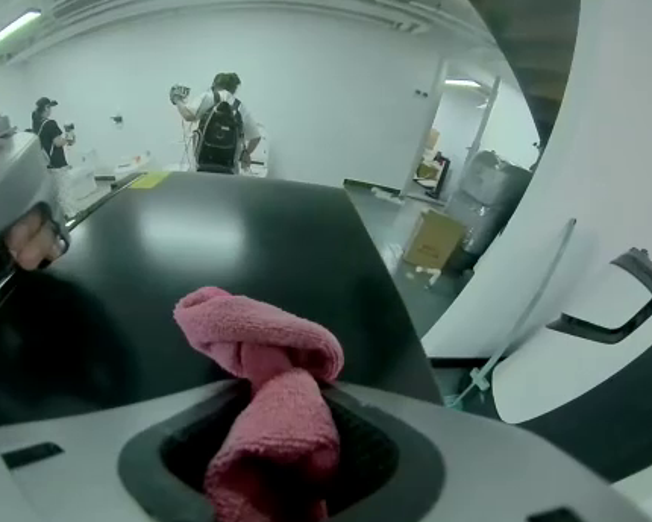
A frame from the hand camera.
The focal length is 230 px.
Along the camera's viewing axis, pixel x=288, y=138 is 303 cm out.
The Euclidean distance from pixel x=328, y=176 to the pink cloth at x=252, y=327 measures 362 cm.
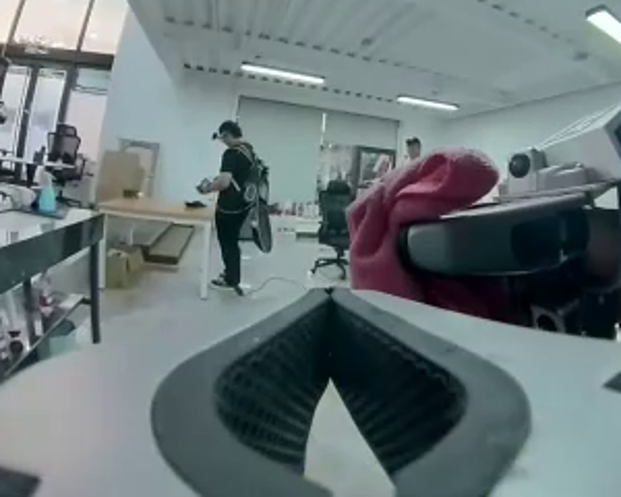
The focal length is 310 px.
Along the camera's viewing axis, pixel x=400, y=276 is 15 cm out.
The Euclidean distance from pixel x=425, y=212 to pixel x=524, y=251 measures 5 cm.
